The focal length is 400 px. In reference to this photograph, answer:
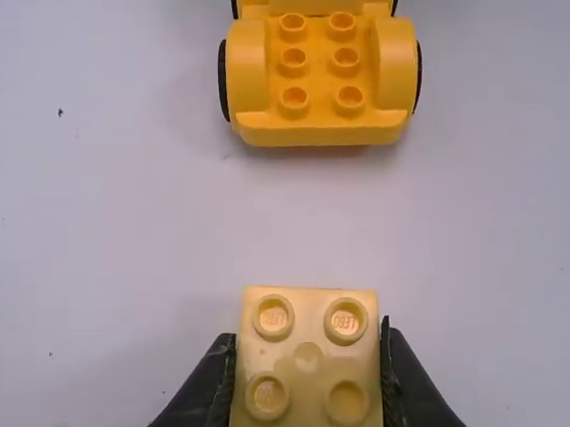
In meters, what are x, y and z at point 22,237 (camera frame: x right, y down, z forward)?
(-0.082, 0.007, 0.124)

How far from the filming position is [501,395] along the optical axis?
0.10 m

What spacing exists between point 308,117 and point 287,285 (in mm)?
49

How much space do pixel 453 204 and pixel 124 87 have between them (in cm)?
12.5

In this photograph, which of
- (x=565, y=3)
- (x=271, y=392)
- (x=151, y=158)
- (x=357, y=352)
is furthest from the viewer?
(x=565, y=3)

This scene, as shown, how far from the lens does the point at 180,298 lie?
115 mm

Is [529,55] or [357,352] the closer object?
[357,352]

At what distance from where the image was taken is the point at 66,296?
0.381ft

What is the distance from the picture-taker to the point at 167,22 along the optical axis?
16.5 centimetres

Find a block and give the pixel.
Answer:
(308, 369)

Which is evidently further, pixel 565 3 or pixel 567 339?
pixel 565 3

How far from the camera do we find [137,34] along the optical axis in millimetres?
163

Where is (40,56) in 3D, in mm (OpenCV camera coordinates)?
(-97, -62, 158)

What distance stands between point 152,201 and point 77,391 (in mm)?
58

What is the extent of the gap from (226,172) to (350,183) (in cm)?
4.1

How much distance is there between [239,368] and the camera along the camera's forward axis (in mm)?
88

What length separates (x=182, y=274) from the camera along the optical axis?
118 mm

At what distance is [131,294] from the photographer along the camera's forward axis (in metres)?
0.12
